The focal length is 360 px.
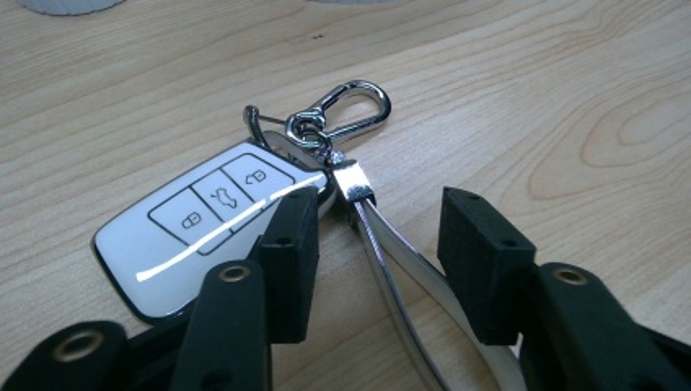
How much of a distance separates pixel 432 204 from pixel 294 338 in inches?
4.67

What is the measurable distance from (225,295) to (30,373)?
1.12 inches

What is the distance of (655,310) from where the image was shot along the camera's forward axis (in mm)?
161

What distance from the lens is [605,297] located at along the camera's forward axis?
2.55 inches

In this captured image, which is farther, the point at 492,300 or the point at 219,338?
the point at 492,300

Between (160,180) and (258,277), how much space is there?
5.30 inches

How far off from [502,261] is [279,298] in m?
0.05

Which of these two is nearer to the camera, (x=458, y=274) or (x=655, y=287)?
(x=458, y=274)

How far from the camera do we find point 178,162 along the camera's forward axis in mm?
185

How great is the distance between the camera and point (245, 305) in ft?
0.21

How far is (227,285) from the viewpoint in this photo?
2.69 inches

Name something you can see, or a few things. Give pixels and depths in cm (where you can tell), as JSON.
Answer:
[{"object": "silver carabiner clip", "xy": [351, 106], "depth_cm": 21.1}, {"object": "wooden table", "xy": [528, 98]}, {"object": "shiny strap", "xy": [388, 281]}, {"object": "white car key fob", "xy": [186, 235]}]

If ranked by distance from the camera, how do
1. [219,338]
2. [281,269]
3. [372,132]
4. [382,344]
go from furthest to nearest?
[372,132] > [382,344] > [281,269] > [219,338]

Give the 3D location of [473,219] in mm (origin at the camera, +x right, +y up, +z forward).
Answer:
(32, -6, 88)

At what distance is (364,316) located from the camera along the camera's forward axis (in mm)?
153

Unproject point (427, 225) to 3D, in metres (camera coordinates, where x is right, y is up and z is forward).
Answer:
(0.041, -0.015, 0.176)

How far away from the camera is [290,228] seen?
85 mm

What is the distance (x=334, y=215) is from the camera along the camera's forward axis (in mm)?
175
